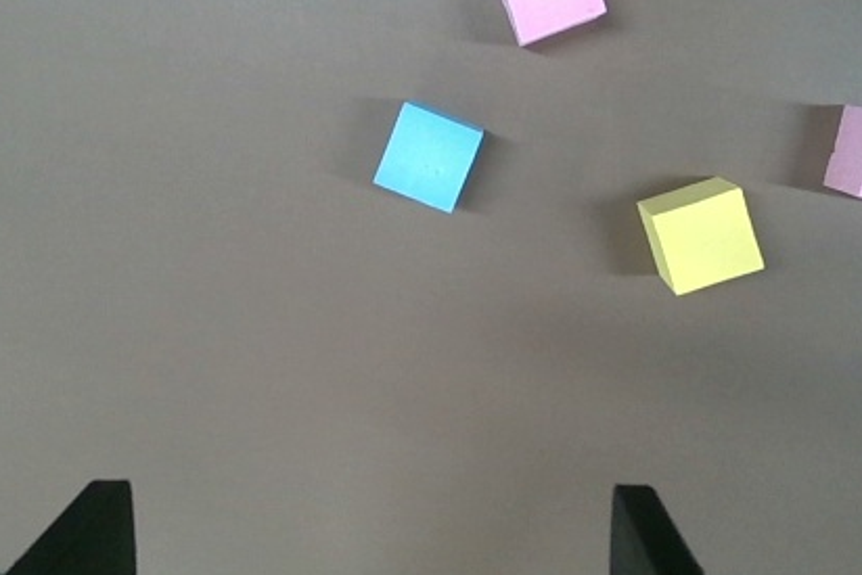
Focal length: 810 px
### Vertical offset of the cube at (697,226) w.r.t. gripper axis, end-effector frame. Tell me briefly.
1.0 inches up relative to the gripper axis.

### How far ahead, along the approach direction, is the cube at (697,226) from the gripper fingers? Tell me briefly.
Close to 15.5 inches.

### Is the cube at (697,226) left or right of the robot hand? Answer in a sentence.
That's right.

